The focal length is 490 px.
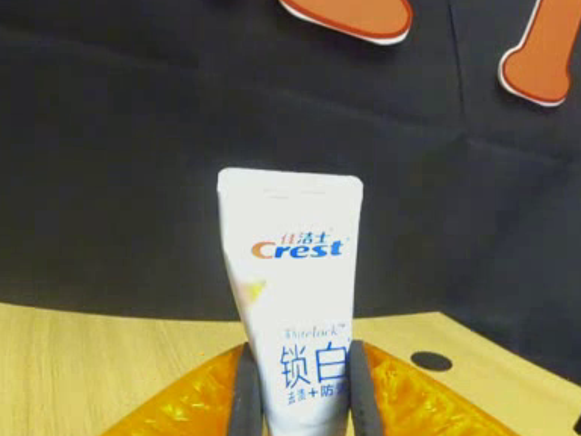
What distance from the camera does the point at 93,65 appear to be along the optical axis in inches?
14.51

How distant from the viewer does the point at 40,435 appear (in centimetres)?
32.2

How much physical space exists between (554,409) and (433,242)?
0.996 ft

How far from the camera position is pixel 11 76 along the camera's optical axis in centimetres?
34.5

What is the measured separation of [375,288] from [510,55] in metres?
0.378

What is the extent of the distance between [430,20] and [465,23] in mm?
49

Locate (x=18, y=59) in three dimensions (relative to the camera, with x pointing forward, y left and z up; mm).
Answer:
(341, 231, 140)

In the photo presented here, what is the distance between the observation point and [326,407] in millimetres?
132

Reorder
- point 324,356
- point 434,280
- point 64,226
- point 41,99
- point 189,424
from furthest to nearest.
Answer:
point 434,280
point 64,226
point 41,99
point 324,356
point 189,424

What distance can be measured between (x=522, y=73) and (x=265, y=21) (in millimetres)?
338

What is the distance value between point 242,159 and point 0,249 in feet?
0.888

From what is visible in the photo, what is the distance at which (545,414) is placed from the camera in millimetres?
484

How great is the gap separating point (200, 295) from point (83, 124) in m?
0.255

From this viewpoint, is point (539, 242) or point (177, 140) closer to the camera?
point (177, 140)

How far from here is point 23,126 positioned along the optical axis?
1.223ft

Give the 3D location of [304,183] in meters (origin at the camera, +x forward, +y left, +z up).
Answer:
(0.127, -0.004, 0.010)

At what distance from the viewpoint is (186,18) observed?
37.5cm

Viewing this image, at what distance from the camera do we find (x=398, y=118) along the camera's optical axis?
501 millimetres

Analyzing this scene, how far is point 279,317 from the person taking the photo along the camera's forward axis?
0.128m

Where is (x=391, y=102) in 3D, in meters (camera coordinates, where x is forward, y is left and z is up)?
(0.486, -0.106, 0.136)

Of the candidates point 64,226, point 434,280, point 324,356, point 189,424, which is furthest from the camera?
point 434,280

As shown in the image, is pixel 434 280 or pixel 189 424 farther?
pixel 434 280

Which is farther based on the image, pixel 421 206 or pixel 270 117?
pixel 421 206
